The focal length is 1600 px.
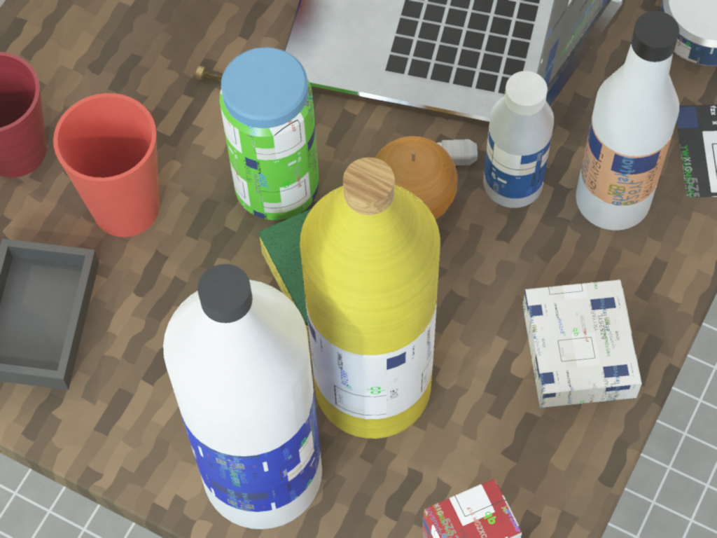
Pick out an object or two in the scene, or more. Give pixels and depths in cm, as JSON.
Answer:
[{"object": "bottle", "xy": [631, 129], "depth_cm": 113.6}]

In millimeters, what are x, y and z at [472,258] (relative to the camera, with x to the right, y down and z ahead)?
(89, -8, 1255)

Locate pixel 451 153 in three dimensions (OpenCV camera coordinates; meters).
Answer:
(0.075, -0.093, 1.281)

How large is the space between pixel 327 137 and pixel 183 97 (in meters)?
0.13

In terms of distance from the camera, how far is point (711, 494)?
78.18 inches

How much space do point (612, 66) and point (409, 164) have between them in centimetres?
22.5

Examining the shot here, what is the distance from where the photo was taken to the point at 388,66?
1.32m

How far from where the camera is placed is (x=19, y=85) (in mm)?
1270

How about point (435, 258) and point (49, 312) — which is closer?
point (435, 258)

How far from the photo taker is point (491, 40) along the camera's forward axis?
1331mm

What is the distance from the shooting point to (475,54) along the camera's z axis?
132.5 cm

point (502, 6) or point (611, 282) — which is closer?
point (611, 282)

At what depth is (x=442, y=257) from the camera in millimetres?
1256

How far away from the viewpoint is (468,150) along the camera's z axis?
1282 millimetres

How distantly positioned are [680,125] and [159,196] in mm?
428

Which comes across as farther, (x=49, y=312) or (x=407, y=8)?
(x=407, y=8)

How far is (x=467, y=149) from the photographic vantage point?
1.28 m

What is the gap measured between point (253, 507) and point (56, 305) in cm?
24.6
